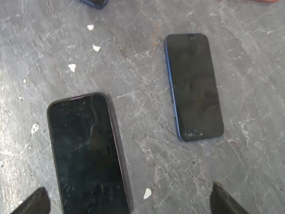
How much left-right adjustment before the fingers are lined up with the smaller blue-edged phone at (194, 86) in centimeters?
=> right by 9.7 cm
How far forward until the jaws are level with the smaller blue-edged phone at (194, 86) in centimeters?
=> 17.6 cm
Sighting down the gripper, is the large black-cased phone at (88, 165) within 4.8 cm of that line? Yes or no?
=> no
